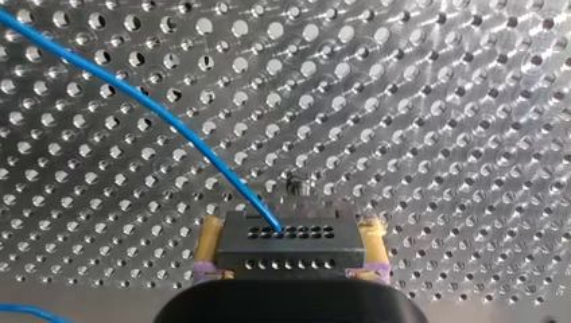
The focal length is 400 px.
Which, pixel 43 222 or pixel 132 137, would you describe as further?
pixel 43 222

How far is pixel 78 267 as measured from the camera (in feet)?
1.011

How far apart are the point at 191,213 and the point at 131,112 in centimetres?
8.2

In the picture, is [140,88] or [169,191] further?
[169,191]

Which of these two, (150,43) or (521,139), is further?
(521,139)

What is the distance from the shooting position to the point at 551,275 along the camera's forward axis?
310mm

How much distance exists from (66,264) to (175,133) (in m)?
0.138

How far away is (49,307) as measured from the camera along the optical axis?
322 mm

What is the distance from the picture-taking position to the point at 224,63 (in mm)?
249

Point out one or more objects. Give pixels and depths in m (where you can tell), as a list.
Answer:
- grey connector block (290,242)
- blue cable (142,101)
- short stud (294,186): 0.276 m

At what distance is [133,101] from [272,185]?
4.17 inches

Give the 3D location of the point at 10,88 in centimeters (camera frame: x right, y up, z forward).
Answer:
(-17.3, 5.3, 25.3)

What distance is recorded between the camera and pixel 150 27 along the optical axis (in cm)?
23.8

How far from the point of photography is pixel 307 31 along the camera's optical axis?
239 mm

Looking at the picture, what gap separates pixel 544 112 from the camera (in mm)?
256

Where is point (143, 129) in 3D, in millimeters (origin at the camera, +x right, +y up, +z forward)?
(-95, 28, 268)

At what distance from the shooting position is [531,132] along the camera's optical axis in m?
0.263

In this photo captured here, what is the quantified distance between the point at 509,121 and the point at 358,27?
4.55 inches
